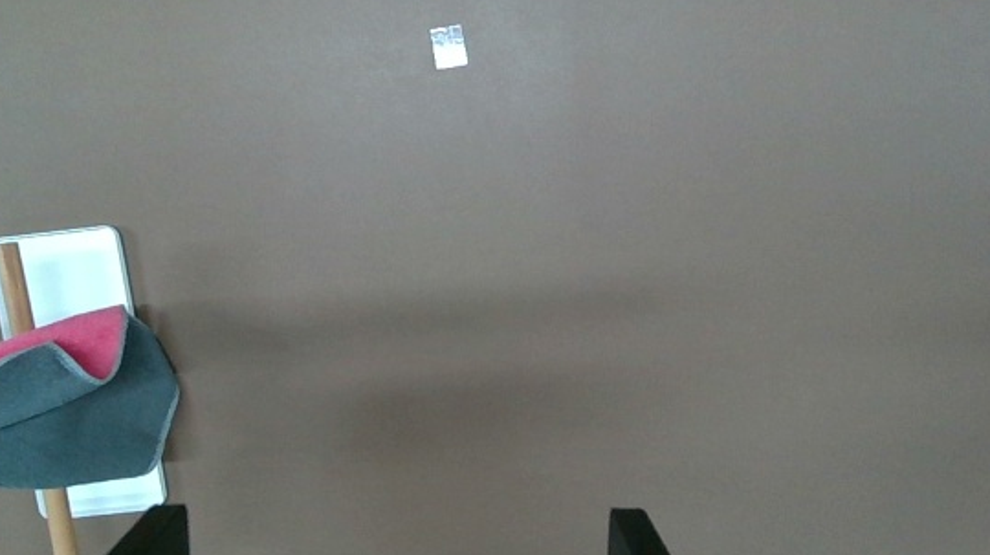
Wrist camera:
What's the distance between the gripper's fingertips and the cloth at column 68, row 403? My estimate: 40.8 cm.
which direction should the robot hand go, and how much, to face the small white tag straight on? Needs 1.0 cm to the right and 18.9 cm up to point at the small white tag.
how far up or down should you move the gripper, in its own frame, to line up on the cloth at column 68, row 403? The up/down offset of the cloth at column 68, row 403 from the tool axis, in gripper coordinates, is 7.0 cm down.
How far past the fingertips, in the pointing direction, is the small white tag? Approx. 39.6 cm.
